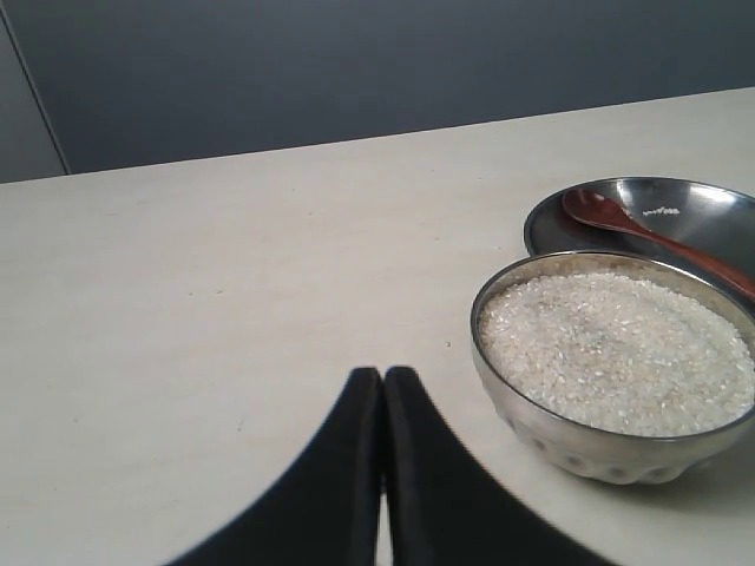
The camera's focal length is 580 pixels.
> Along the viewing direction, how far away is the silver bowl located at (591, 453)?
~24.5 cm
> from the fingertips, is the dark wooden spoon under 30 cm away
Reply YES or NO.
NO
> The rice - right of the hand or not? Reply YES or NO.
YES
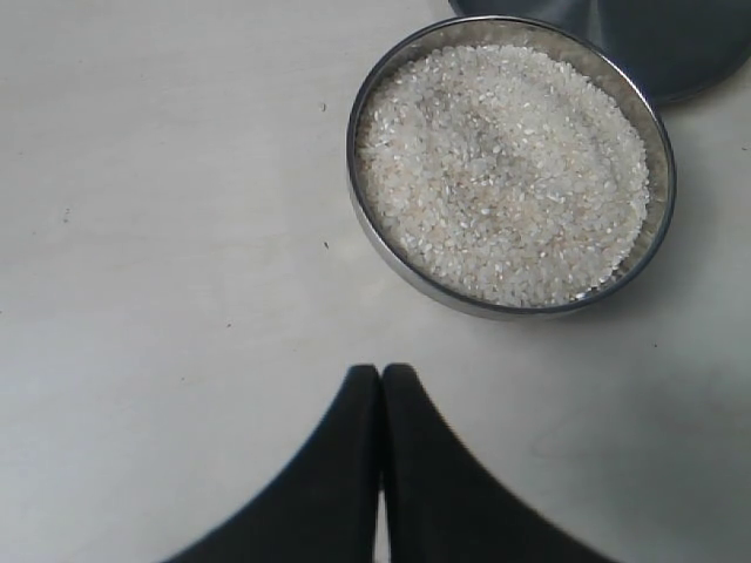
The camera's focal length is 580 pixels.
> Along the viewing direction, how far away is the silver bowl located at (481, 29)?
~26.5 cm
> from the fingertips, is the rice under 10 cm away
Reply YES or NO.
NO
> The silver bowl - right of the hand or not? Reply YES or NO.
YES
